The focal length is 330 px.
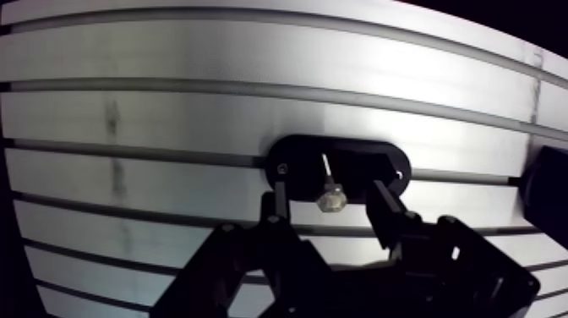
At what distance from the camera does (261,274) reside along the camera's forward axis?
0.251m

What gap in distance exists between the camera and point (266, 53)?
0.669 ft

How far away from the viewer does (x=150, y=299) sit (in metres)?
0.260

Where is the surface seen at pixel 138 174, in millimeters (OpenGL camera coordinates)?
(-99, -9, -227)

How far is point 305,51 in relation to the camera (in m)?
0.204

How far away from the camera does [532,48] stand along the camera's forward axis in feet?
0.650

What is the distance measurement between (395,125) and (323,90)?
2.26 inches

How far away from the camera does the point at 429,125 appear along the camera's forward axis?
218 millimetres

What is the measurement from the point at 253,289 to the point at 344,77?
18.1 centimetres

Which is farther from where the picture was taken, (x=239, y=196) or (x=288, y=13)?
(x=239, y=196)

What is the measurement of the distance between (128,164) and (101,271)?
11.2 centimetres

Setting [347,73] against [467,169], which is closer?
[347,73]

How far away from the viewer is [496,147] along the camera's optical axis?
22.3 centimetres

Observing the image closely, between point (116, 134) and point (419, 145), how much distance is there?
0.223m

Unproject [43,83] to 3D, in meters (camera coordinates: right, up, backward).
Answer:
(-0.186, 0.064, -0.211)

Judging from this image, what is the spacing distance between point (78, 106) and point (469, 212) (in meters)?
0.329

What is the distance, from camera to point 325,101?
8.60 inches

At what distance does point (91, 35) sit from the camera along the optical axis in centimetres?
19.7

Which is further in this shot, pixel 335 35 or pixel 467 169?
pixel 467 169

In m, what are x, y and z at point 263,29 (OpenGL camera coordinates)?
(-0.005, 0.087, -0.199)

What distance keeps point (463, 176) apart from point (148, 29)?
268mm
